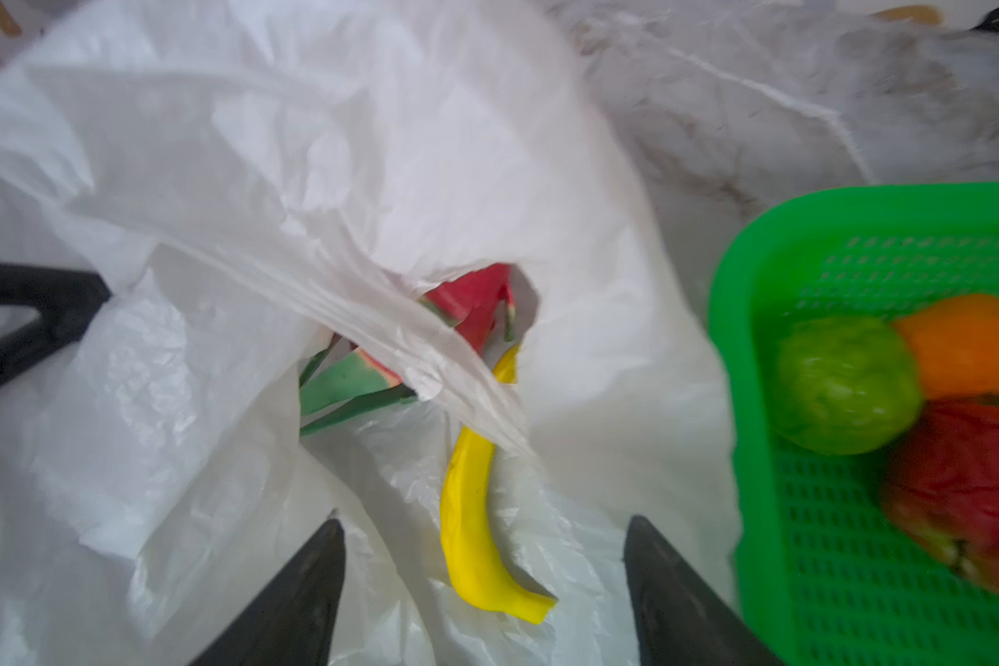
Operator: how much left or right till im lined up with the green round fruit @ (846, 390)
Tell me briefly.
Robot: From here, 16.6 cm right.
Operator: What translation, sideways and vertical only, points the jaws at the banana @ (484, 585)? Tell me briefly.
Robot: Jog 0.1 cm right and 12.9 cm down.
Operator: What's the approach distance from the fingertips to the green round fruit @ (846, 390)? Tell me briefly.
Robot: Around 8.0 cm forward.
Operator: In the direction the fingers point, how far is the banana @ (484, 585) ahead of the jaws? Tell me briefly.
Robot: Roughly 6.5 cm.
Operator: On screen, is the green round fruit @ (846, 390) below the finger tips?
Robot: No.
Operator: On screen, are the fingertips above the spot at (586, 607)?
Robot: Yes.
